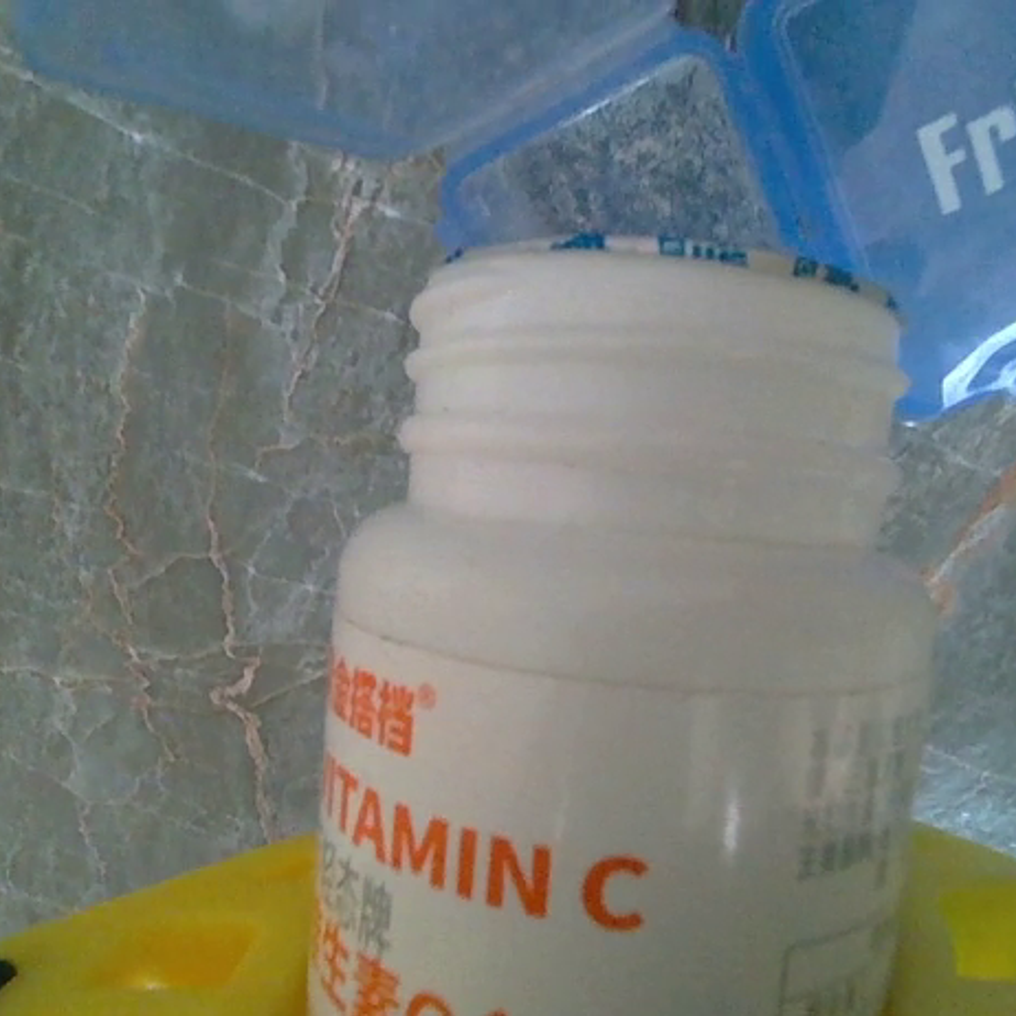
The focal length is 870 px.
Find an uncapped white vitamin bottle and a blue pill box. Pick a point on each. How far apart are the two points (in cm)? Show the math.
Uncapped white vitamin bottle: pixel (632, 729), depth ≈ 5.5 cm
Blue pill box: pixel (1006, 179), depth ≈ 6.7 cm
Offset in the image plane ≈ 5.0 cm
Depth offset = 6.7 - 5.5 = 1.2 cm
Straight-line distance = √(offset in the image plane² + depth offset²) = √(5.0² + 1.2²) = 5.1 cm
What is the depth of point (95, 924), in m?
0.071
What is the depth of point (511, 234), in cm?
9.6
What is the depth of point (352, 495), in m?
0.118
